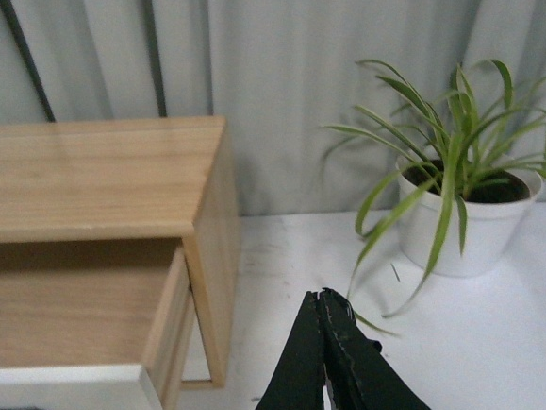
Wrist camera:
- range the cabinet at pixel x=210, y=257 to pixel x=312, y=290: 22.7 centimeters
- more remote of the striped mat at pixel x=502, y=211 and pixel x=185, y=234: no striped mat visible
- depth reading for pixel x=515, y=386: 38.8 centimeters
